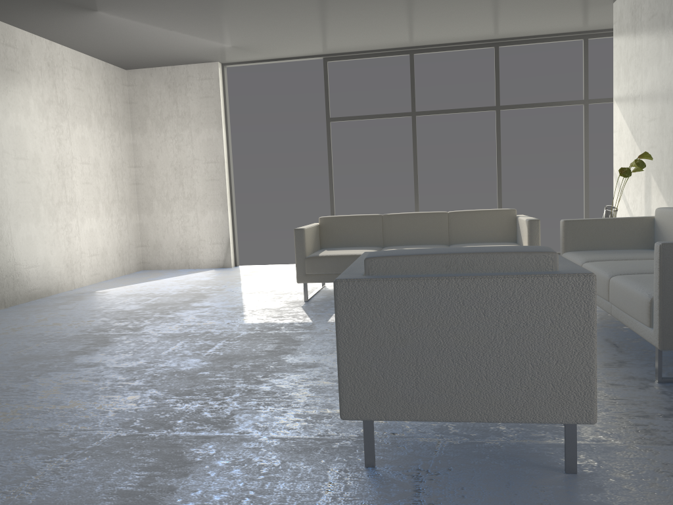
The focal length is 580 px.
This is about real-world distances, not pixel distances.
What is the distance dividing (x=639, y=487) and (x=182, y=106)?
6627 millimetres

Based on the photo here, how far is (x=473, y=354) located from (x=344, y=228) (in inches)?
138

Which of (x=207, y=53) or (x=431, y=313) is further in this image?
(x=207, y=53)

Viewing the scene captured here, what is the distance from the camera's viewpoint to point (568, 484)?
5.41 feet

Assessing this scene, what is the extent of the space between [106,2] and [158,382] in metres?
3.50

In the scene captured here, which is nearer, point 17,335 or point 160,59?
point 17,335

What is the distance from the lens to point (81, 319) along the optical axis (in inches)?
174

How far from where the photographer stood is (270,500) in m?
1.64

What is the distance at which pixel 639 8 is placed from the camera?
15.7 ft

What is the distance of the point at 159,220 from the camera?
24.1 ft

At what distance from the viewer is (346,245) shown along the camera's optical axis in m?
5.17

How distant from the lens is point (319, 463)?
6.06 feet

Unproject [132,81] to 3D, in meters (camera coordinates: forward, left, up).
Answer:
(7.21, 2.52, 2.11)

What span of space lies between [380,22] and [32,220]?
3.82 meters

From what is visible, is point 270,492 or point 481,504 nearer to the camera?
point 481,504

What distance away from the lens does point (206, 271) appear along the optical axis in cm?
698

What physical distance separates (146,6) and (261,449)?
424 cm

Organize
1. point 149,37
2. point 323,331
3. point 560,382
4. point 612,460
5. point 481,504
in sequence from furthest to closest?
point 149,37 → point 323,331 → point 612,460 → point 560,382 → point 481,504

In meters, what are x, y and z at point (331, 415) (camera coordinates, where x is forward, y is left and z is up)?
(2.25, 0.02, -0.63)

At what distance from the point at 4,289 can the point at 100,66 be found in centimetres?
292

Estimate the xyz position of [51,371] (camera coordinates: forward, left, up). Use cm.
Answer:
(303, 148, -62)

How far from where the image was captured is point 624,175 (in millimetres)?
4046

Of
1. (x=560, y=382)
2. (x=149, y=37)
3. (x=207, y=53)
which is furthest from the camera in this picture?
(x=207, y=53)
